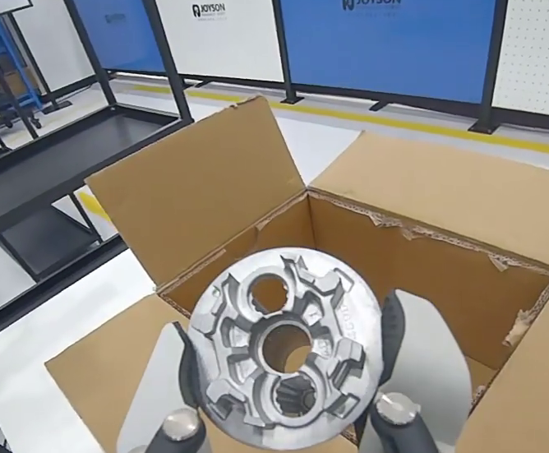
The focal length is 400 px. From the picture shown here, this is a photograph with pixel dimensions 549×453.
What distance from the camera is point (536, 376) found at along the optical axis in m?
0.24

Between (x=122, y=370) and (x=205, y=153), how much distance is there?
0.24 meters

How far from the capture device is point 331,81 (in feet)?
9.74

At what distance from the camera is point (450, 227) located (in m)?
0.39

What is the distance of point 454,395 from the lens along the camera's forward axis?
0.297 feet

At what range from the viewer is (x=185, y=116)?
987mm

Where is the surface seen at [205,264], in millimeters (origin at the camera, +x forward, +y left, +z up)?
(443, 80, -48)

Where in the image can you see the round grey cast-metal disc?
[283, 356]

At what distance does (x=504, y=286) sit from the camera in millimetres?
360

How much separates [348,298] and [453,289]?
1.096 ft

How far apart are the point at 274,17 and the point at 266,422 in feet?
10.65

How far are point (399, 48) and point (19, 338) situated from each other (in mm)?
2516

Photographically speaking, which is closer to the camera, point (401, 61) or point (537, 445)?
point (537, 445)

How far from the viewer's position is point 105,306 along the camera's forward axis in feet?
2.15

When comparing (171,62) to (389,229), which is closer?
(389,229)

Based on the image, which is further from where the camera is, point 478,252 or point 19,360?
point 19,360

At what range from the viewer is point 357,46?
2.71 meters

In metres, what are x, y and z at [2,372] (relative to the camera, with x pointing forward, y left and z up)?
(0.574, 0.407, -0.217)
